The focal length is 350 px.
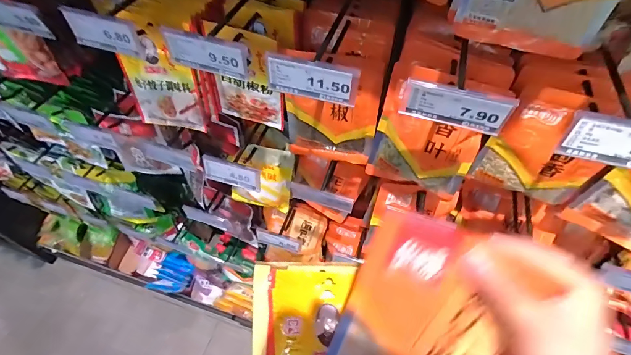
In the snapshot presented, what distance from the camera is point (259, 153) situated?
648mm

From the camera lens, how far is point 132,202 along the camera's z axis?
93.4 centimetres

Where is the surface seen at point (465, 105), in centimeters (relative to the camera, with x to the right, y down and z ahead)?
(14.5, -7.0, 34.5)

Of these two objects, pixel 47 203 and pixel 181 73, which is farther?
pixel 47 203

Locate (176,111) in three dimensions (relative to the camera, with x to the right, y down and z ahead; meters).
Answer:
(-0.224, -0.106, 0.550)

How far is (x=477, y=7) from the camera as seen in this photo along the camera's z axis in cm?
35.7

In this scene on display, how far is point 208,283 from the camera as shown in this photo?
4.255ft

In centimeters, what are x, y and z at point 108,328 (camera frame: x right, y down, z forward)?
(-93.5, 68.3, 152.6)

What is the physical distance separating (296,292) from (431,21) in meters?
0.41

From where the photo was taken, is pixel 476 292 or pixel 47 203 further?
pixel 47 203

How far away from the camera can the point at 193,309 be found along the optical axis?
1.48 m

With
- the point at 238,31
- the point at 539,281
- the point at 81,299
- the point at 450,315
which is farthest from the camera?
the point at 81,299

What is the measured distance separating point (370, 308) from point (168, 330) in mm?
1519

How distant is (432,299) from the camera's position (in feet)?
0.88

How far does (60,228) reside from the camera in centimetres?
149.2

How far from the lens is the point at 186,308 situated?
58.31 inches

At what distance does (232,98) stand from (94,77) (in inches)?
14.97

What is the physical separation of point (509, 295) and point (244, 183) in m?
0.42

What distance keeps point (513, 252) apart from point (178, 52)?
392 mm

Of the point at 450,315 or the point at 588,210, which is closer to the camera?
the point at 450,315

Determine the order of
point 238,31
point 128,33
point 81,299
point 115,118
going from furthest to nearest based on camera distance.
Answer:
point 81,299
point 115,118
point 238,31
point 128,33

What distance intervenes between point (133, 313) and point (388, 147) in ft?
4.92

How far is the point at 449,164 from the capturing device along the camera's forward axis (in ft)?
1.55
